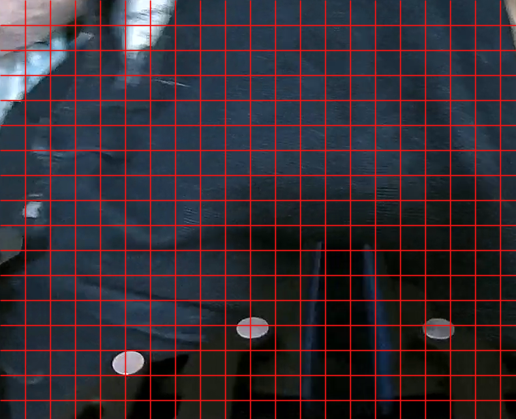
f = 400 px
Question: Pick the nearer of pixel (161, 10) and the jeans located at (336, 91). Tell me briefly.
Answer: It's the jeans located at (336, 91).

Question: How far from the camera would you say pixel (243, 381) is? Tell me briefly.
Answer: Looks like 7.4 cm.

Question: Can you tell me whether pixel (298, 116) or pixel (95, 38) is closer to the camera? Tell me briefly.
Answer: Pixel (298, 116) sits closer.

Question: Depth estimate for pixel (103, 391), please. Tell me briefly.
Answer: Estimated at 6.9 cm.

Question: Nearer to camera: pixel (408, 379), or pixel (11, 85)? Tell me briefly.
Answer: Pixel (408, 379) is closer.

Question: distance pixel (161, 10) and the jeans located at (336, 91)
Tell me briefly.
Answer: Approximately 16.8 cm.

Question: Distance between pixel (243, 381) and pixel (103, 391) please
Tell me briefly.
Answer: About 2.8 cm.

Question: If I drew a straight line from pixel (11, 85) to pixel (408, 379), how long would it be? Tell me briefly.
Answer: approx 61.7 cm

